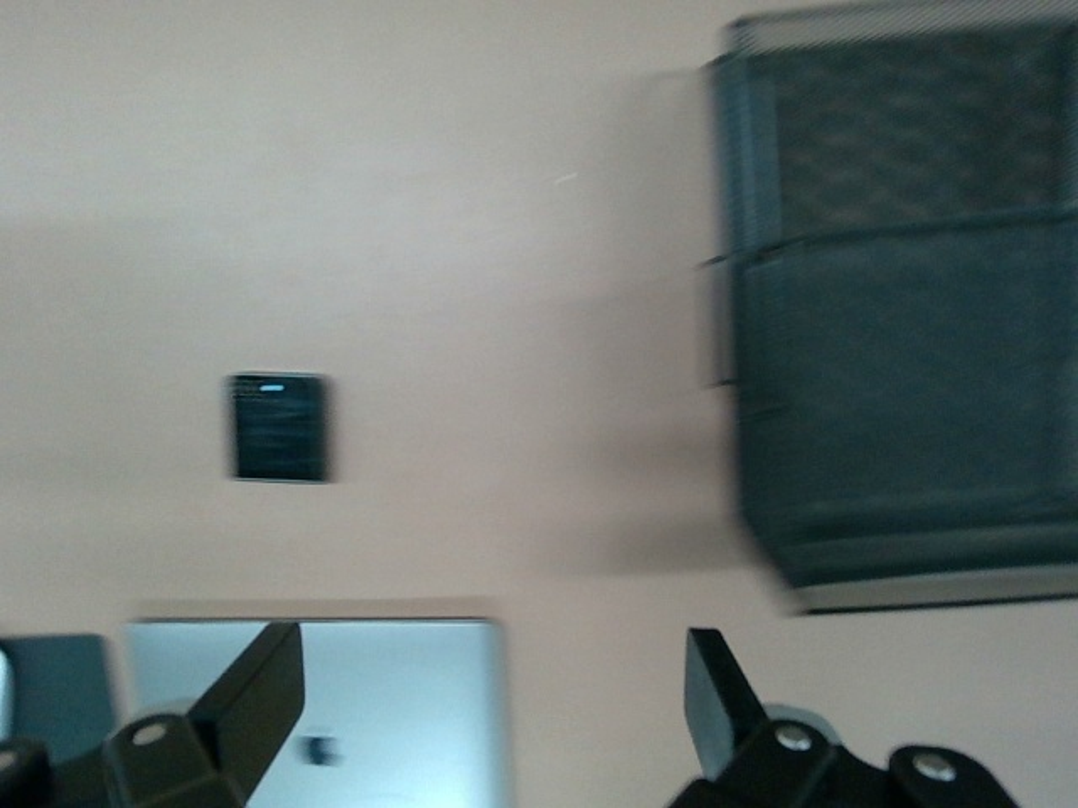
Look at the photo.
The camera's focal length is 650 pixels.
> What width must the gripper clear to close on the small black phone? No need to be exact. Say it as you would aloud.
seventy-four millimetres
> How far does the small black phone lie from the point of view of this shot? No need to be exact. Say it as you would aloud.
five hundred millimetres
